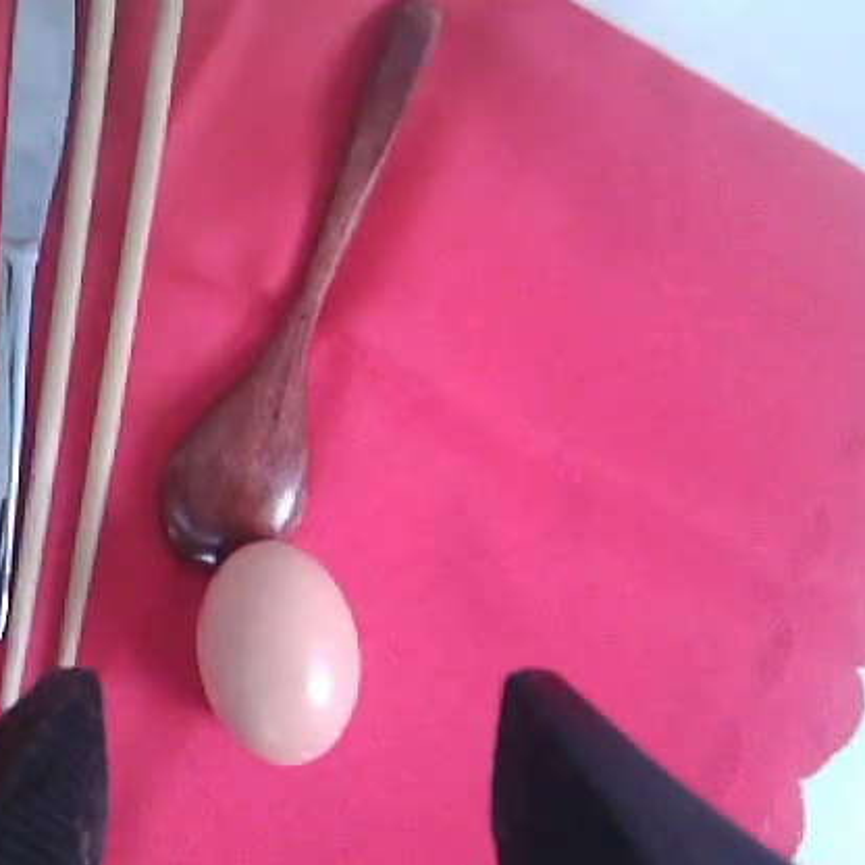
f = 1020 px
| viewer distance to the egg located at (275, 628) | 25.3cm |
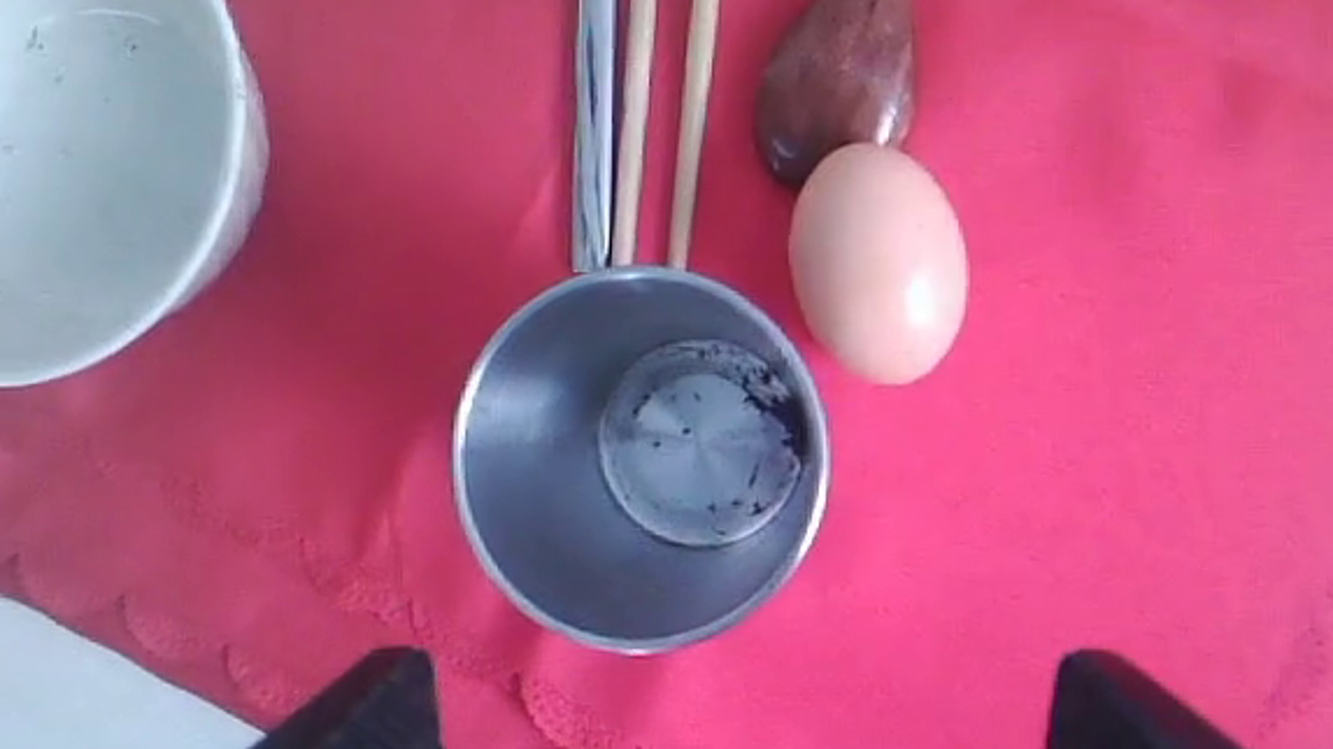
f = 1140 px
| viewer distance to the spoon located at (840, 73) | 28.9cm |
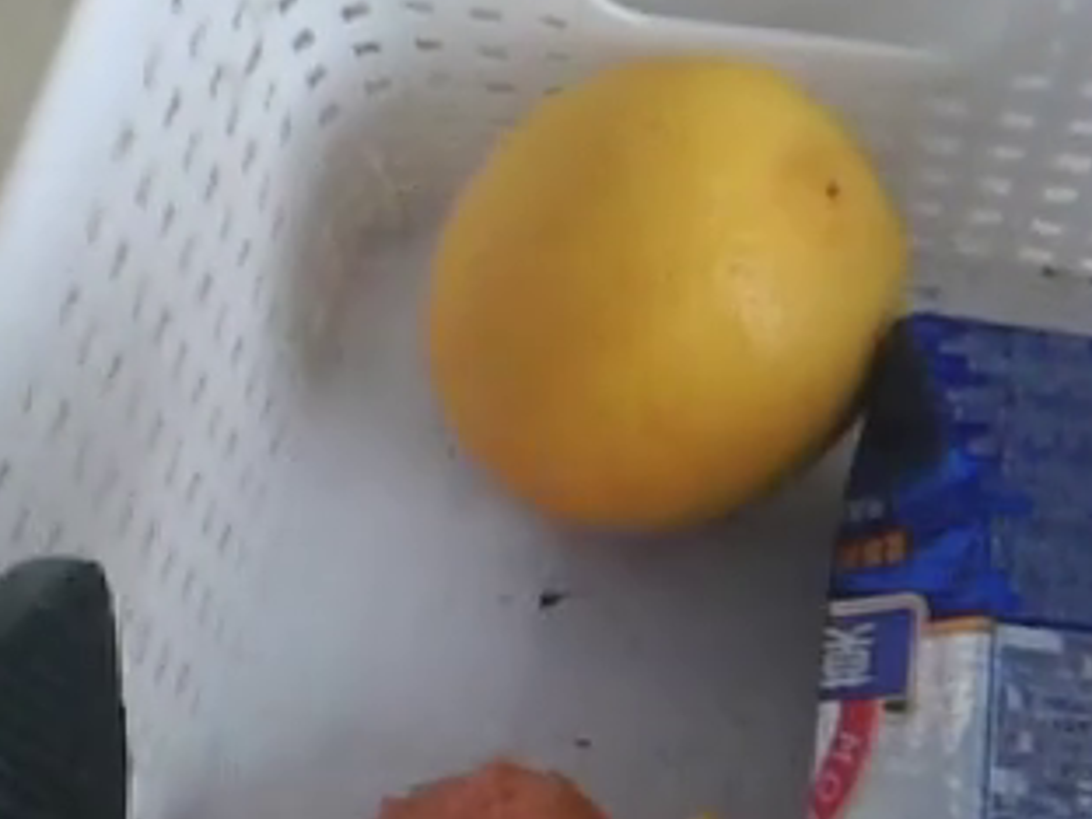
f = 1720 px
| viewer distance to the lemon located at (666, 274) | 20.3cm |
